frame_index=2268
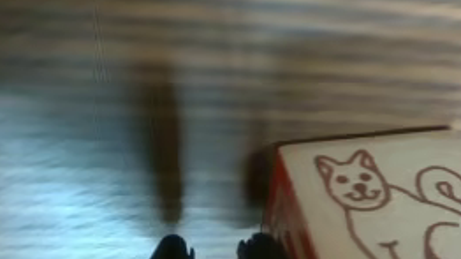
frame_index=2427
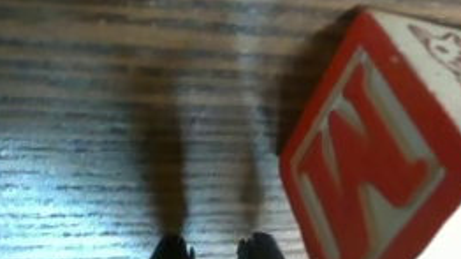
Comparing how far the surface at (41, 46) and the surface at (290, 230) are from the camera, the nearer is the surface at (41, 46).
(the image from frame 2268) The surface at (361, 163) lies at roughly 88 mm from the camera.
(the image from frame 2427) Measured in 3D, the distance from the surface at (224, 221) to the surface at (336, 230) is 30 mm.
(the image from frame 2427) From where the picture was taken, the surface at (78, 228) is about 93 mm away.
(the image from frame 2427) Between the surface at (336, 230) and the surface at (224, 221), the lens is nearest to the surface at (336, 230).
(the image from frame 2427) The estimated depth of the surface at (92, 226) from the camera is 93 mm.
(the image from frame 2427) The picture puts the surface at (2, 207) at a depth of 86 mm.
